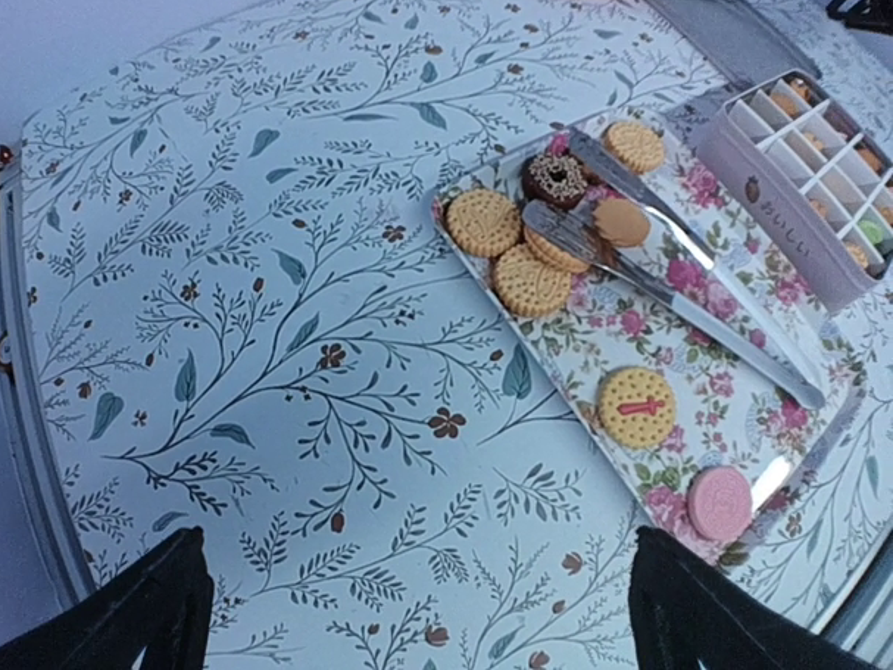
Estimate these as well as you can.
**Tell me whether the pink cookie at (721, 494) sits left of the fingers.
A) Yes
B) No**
B

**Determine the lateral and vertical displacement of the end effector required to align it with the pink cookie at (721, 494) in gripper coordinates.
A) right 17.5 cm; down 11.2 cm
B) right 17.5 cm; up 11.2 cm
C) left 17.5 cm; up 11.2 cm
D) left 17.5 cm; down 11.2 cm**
A

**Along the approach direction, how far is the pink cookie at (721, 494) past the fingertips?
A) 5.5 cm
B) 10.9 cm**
B

